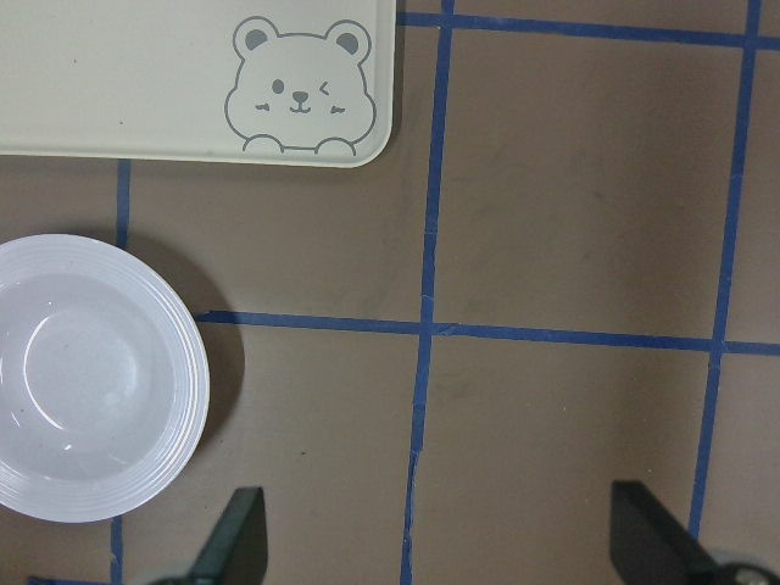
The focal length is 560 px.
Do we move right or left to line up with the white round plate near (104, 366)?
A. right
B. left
B. left
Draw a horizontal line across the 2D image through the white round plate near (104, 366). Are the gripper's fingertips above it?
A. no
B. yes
A. no
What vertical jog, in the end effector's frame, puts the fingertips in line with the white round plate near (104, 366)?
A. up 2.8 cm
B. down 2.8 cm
B. down 2.8 cm
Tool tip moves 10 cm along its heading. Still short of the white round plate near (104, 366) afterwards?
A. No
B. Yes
B. Yes
